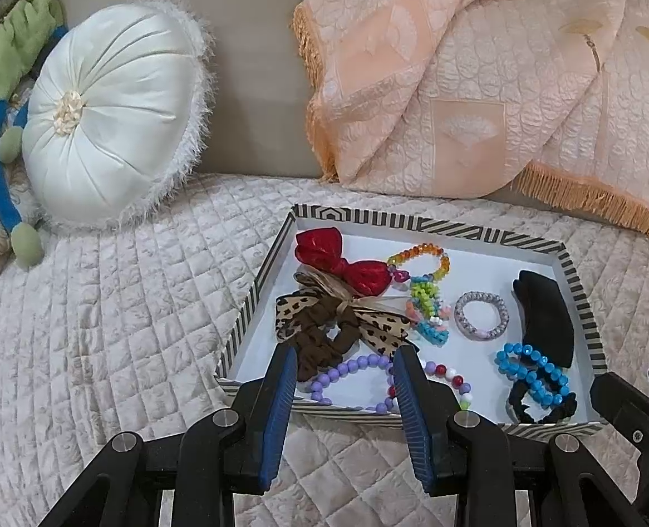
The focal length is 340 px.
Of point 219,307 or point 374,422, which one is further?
point 219,307

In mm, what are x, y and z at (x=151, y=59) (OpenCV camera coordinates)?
(-235, -274, 361)

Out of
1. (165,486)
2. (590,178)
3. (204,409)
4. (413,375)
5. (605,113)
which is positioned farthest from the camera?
(590,178)

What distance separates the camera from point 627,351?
0.26m

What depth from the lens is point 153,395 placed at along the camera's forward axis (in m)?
0.26

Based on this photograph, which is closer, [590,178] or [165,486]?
[165,486]

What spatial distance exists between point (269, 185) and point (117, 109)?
0.26 m

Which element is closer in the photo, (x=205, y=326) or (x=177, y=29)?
(x=205, y=326)

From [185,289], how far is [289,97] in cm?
31.6

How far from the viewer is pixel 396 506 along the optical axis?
0.19 meters

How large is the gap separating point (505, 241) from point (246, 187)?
0.38 m

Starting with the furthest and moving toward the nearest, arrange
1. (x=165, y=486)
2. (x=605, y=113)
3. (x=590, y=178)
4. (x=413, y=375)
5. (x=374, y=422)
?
(x=590, y=178) > (x=605, y=113) > (x=374, y=422) > (x=413, y=375) > (x=165, y=486)

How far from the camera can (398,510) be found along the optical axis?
19.1 centimetres

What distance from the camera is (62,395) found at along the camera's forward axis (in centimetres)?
25.2

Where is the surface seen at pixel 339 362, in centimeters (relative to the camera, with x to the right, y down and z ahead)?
(1.2, 8.1, 27.5)

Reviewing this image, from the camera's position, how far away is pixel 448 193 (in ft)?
1.48

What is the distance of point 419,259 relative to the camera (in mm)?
371

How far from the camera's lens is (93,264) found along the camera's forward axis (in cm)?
39.0

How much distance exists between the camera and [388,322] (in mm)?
283

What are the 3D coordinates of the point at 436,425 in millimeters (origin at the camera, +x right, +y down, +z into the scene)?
(28, 40, 76)

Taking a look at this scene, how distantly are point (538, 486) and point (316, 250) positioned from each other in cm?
28.3

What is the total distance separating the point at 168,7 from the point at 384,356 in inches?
22.72

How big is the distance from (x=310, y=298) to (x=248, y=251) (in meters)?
0.12
